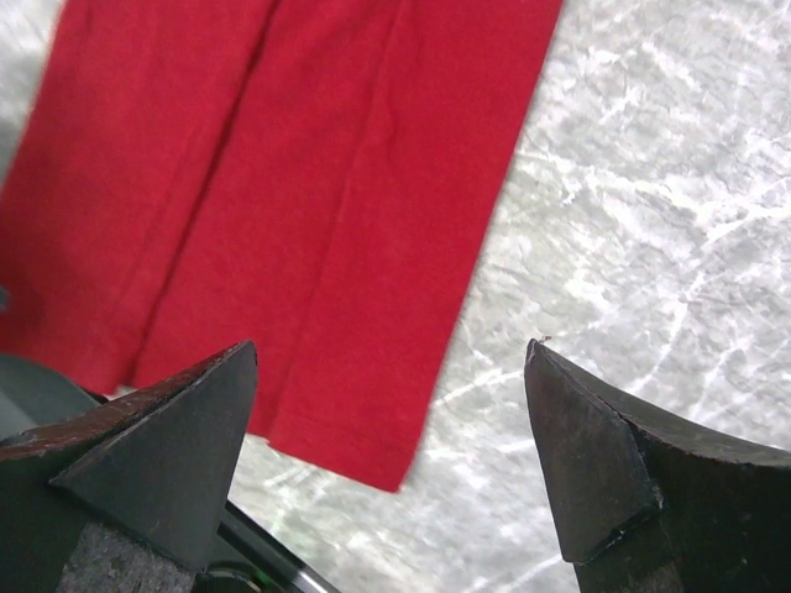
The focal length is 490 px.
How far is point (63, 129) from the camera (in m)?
0.289
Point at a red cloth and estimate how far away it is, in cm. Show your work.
Pixel: (273, 172)
Endpoints: (36, 102), (479, 247)
Span in pixels = √((479 − 36)² + (247 − 102)²) = 466 px
True span ≈ 28.0 cm
Depth = focal length × true span ÷ span in pixels = 490 × 28.0 ÷ 466 = 29.4 cm
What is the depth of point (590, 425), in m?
0.096
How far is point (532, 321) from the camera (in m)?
0.292
